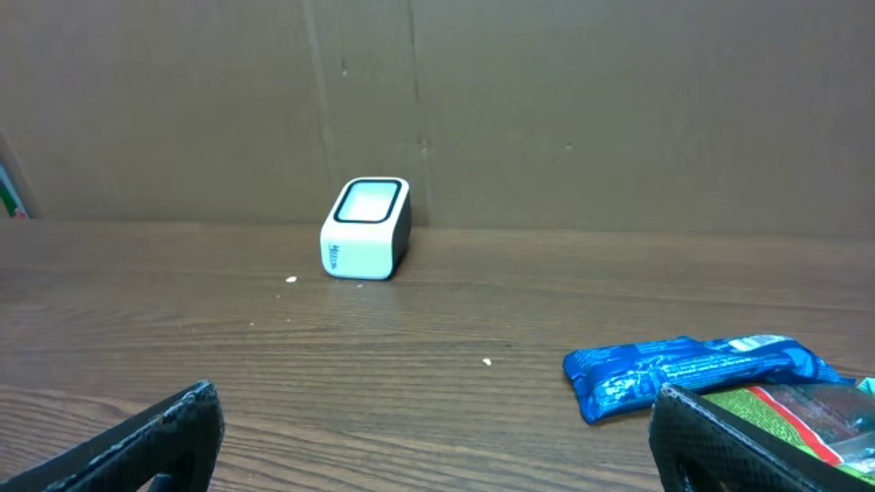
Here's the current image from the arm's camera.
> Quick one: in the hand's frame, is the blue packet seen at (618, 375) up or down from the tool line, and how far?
14.8cm down
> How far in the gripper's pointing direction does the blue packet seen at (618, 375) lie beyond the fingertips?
18.0cm
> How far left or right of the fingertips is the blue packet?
13.3cm right
